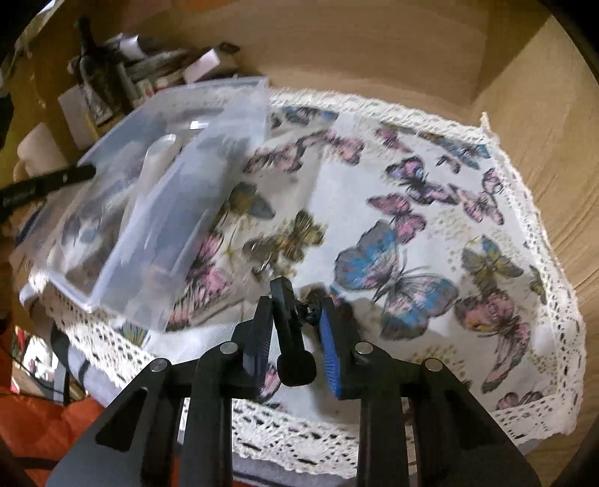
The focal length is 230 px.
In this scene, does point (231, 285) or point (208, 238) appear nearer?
point (231, 285)

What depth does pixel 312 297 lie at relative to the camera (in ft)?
0.48

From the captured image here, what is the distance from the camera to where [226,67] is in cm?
28.9

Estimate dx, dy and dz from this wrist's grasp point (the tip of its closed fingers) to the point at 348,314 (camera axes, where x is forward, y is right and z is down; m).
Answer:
(0.010, 0.033, 0.005)

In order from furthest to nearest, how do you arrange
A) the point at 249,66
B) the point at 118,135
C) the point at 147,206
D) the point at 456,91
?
1. the point at 249,66
2. the point at 456,91
3. the point at 118,135
4. the point at 147,206

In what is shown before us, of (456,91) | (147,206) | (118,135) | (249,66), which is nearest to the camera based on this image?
(147,206)

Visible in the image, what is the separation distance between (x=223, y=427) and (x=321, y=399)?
8.4cm

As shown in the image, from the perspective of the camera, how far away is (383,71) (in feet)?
0.92

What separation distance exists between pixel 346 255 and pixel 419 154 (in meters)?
0.18

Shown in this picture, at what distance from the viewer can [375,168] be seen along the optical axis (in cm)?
22.0

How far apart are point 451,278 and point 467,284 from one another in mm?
16

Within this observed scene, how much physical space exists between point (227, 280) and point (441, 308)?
0.15m

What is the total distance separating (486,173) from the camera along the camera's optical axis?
21.6 cm

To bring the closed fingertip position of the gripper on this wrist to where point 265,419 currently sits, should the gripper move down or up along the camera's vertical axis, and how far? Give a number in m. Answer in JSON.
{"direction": "down", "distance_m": 0.058}

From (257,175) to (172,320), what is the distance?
0.493ft

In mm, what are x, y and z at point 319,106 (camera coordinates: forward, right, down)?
(289, 37, -205)

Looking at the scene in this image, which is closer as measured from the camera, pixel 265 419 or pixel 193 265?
pixel 265 419

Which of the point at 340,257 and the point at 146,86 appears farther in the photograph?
the point at 146,86

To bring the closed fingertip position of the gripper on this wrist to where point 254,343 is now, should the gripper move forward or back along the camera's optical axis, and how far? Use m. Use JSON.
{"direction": "back", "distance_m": 0.054}

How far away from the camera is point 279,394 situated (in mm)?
112

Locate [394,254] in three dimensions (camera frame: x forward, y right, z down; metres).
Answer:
(0.162, 0.076, 0.004)

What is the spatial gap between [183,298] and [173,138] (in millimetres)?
171

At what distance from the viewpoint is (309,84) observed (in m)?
0.34

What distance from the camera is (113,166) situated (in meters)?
0.20

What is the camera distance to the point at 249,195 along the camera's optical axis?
0.654ft

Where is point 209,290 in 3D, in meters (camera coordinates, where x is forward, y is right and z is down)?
(0.150, -0.058, 0.029)

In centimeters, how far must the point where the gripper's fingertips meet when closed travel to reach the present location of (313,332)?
1.6
